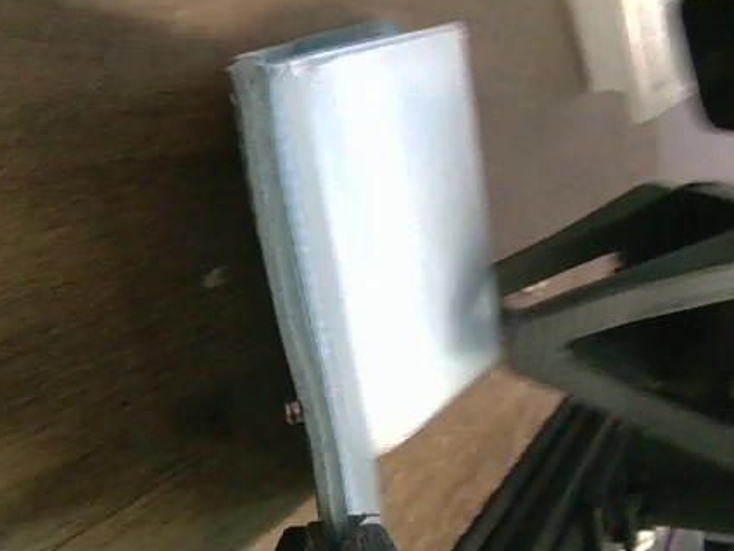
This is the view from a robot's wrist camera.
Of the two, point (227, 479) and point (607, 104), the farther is point (607, 104).
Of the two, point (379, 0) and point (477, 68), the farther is point (477, 68).
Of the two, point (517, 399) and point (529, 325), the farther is point (517, 399).
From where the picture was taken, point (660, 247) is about 22 centimetres away.
